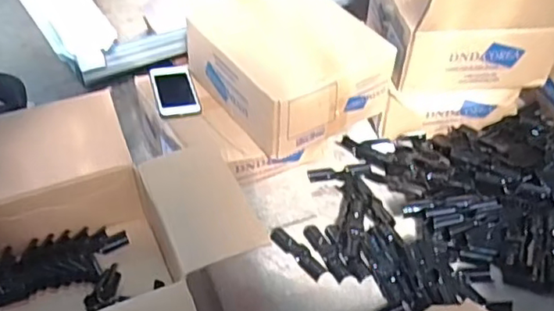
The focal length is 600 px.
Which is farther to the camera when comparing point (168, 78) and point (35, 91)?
point (35, 91)

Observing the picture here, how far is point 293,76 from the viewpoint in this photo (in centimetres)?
102.0

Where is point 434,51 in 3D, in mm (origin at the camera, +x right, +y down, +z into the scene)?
(292, -190, 1127)

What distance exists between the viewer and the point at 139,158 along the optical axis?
1.271 metres

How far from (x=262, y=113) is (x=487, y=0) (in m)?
0.431

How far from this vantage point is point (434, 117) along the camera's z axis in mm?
1229

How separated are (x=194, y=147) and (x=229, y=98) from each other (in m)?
0.124

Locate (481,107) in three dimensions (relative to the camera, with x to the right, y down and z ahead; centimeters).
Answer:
(41.4, -9.6, 122.1)

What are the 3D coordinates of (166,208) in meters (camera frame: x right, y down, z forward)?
(-0.173, 0.083, 0.946)

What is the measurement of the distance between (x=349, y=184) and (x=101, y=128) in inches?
18.51

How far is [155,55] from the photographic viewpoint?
4.269ft

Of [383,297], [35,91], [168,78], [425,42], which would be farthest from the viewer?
[35,91]

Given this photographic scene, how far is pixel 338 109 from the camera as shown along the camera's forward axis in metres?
1.099

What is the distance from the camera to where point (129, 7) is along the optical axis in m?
1.734

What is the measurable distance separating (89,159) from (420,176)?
0.602 meters

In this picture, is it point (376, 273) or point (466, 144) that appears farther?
point (466, 144)

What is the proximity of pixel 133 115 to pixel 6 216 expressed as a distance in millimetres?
387

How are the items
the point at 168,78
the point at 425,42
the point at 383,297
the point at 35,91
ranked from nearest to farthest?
the point at 383,297, the point at 425,42, the point at 168,78, the point at 35,91

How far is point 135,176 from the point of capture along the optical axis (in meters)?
1.028

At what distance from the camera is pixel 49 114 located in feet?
3.371

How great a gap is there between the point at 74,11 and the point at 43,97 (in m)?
0.269

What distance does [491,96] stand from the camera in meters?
1.220
